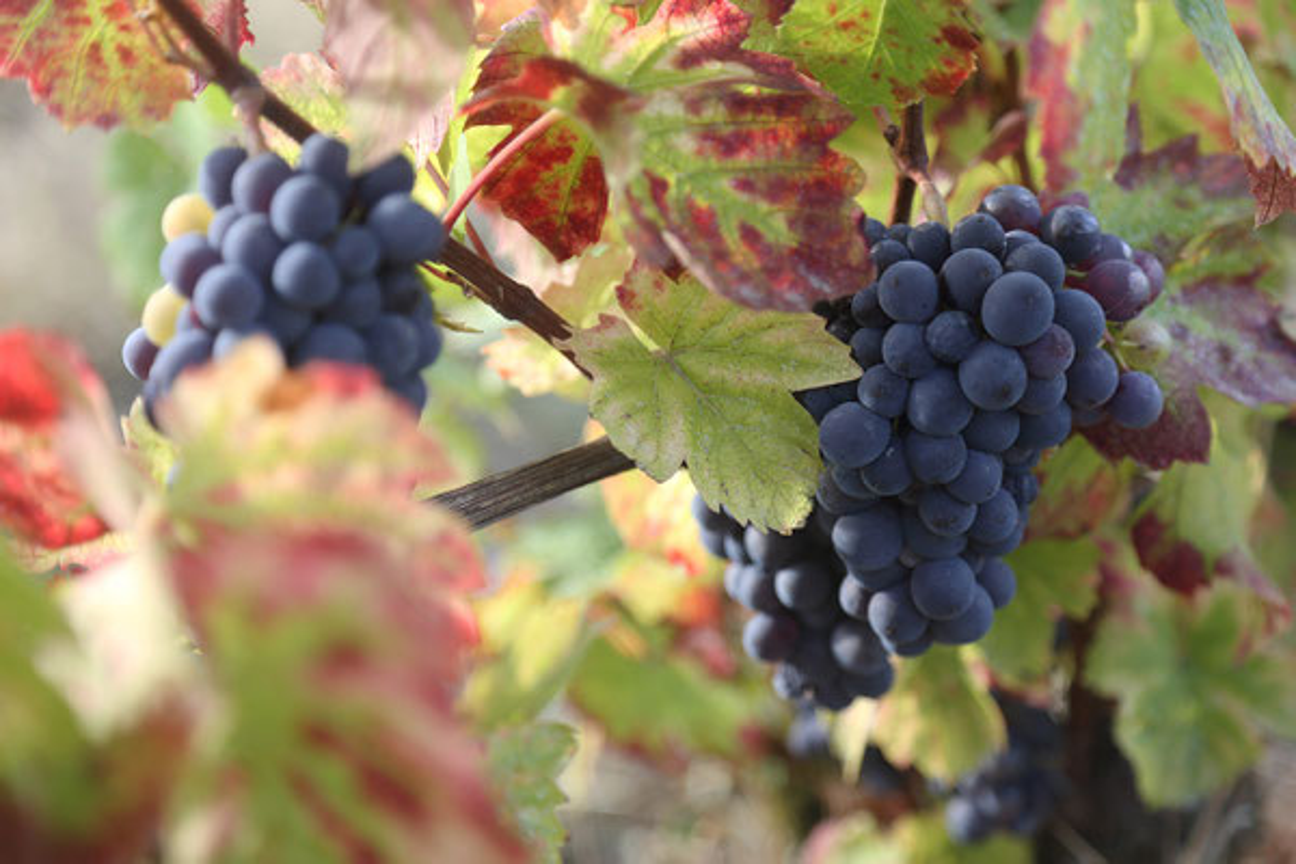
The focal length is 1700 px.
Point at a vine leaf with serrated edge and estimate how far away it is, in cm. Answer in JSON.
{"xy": [713, 394], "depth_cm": 44.2}
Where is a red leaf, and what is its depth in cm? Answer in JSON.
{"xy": [545, 160], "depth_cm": 45.5}
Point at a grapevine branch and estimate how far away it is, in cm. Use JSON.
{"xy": [534, 482], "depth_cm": 43.7}
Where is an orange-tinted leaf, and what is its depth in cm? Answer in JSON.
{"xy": [748, 193], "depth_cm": 40.0}
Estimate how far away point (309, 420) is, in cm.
31.2
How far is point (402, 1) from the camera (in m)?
0.35
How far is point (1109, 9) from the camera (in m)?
0.55
